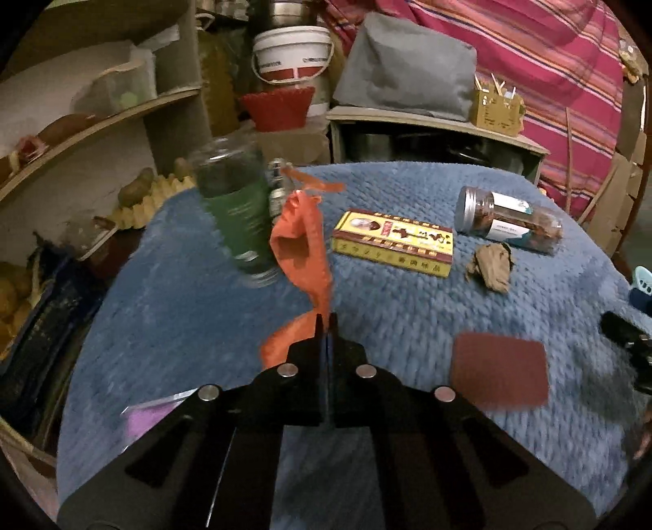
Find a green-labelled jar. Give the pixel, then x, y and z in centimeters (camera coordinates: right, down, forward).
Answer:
(241,220), at (-6.3, -2.9, 18.0)

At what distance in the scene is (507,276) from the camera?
0.624ft

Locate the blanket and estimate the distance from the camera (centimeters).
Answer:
[407, 318], 19.4 centimeters

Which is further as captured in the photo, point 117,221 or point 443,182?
point 117,221

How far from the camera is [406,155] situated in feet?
2.77

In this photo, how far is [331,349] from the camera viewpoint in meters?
0.10

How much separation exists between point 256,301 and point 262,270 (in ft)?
0.09

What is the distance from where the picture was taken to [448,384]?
0.480ft

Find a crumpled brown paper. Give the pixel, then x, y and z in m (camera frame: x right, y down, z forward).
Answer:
[491, 265], at (0.145, 0.005, 0.186)

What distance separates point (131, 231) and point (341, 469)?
2.224ft

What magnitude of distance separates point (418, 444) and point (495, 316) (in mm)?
188

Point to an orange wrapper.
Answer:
(303, 248)

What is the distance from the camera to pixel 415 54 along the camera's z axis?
55.7 cm

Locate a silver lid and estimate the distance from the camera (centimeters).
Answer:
(468,210), 24.7 centimeters

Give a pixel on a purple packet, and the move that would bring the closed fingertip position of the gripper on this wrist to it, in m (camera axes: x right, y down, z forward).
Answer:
(142, 418), offset (-0.134, 0.081, -0.011)

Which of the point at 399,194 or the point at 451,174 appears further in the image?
the point at 451,174

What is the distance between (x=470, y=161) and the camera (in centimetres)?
69.9

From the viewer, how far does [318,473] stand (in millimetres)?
109

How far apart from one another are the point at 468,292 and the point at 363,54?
0.87m

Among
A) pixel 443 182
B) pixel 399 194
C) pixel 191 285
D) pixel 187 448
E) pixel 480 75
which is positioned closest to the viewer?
pixel 187 448

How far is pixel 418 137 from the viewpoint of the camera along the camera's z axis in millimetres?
790

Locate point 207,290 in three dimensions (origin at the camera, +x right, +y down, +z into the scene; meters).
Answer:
(-0.115, 0.030, 0.225)

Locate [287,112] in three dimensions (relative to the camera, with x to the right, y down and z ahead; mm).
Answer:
(-114, -435, 650)
